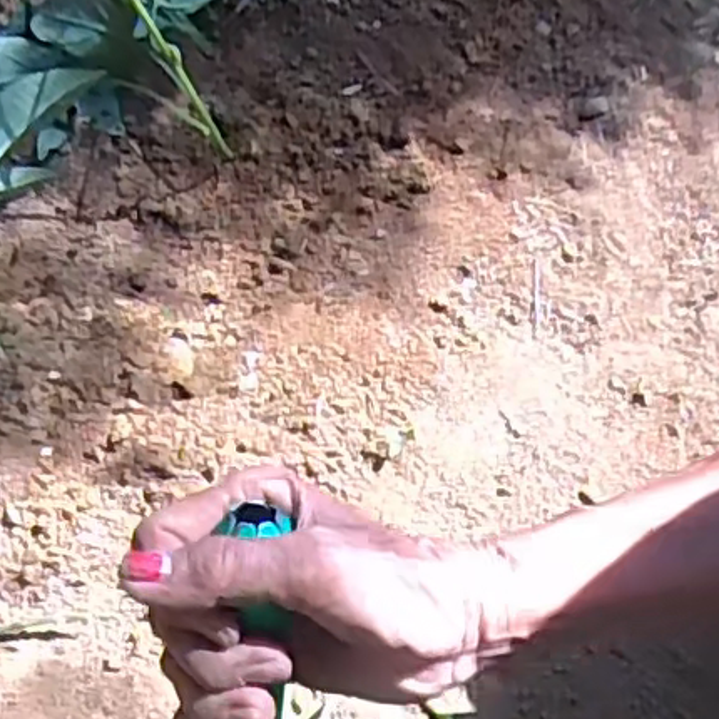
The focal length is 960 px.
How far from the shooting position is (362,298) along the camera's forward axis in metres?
0.622

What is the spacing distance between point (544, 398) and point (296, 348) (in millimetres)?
152

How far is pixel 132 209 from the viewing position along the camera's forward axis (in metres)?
0.654

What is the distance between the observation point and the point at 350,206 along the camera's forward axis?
26.34 inches

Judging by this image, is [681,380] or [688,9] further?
[688,9]

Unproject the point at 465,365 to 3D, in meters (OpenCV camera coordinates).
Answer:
(0.064, 0.005, 0.602)

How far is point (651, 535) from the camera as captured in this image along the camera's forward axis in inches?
11.46

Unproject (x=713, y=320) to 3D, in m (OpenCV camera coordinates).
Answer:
(0.221, -0.022, 0.638)

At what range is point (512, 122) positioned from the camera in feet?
2.379

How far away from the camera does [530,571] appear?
289mm

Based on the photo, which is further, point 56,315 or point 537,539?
point 56,315

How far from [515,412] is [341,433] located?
106mm

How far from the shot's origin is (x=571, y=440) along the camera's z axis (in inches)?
22.80

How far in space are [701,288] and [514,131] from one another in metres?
0.174

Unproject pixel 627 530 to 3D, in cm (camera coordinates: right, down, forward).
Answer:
(8.0, 5.2, 29.3)

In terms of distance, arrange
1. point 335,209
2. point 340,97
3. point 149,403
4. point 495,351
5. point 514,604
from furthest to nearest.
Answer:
point 340,97 → point 335,209 → point 495,351 → point 149,403 → point 514,604

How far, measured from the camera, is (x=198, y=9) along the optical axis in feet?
2.264

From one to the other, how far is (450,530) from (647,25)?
0.449m

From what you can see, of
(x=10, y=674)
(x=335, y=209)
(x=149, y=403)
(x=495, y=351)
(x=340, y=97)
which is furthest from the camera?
(x=340, y=97)

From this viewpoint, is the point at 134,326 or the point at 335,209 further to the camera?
the point at 335,209

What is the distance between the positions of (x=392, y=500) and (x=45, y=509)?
0.195 m

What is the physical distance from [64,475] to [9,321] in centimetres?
11.4

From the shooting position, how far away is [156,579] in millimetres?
256
